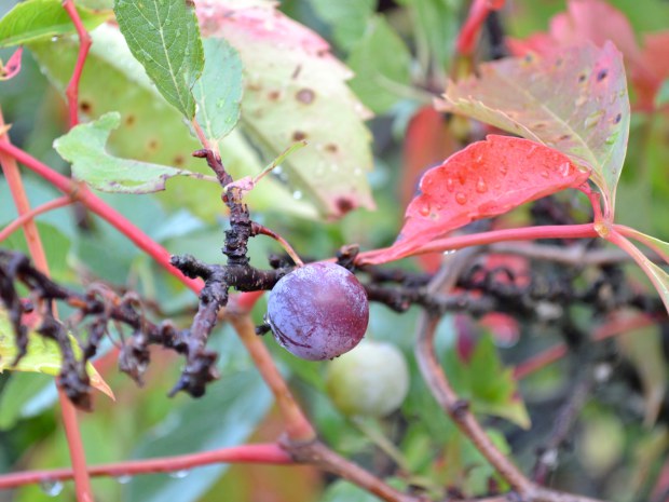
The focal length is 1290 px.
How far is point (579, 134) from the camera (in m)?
0.263
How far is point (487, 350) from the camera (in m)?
0.405
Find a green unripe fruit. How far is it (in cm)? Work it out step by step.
Pixel: (369, 380)
Edge pixels: (329, 394), (406, 366)
Span in the image = √((406 − 329)² + (394 − 366)²) = 82 px
True span ≈ 2.4 cm
Distance = focal length × true span / span in the image = 1290 × 2.4 / 82 = 37.8 cm
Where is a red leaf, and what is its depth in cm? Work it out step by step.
Pixel: (481, 187)
Edge pixels: (373, 258), (563, 154)
Span in the image = √((563 − 373)² + (258 − 154)²) = 217 px
True span ≈ 4.2 cm
Distance = focal length × true span / span in the image = 1290 × 4.2 / 217 = 25.0 cm
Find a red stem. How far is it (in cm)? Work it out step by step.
Pixel: (483, 241)
Edge pixels: (356, 260), (594, 226)
Span in the image = √((594 − 356)² + (260 − 226)²) = 240 px
True span ≈ 4.6 cm
Distance = focal length × true span / span in the image = 1290 × 4.6 / 240 = 24.7 cm
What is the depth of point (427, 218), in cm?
25.4
